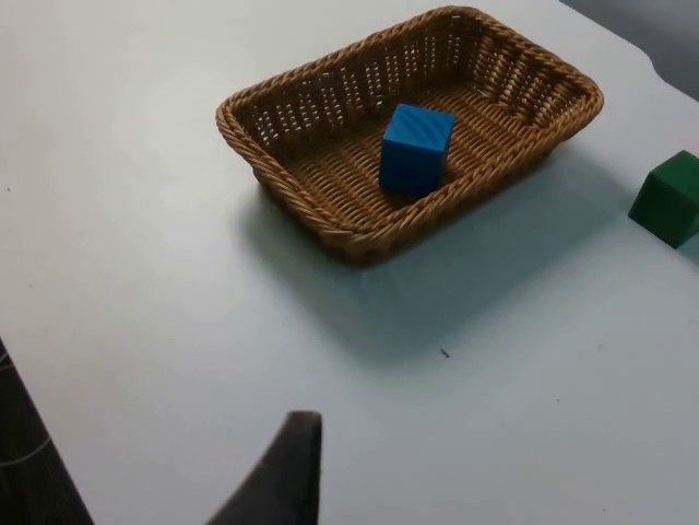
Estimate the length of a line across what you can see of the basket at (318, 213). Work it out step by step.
Physical size: about 18.5 cm
Opposite edges: (365, 39), (470, 207)
Apparent size = sqrt((470 - 365)^2 + (207 - 39)^2) = 198 px
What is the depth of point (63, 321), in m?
0.477
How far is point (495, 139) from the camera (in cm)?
62.2
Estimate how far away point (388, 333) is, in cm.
48.6
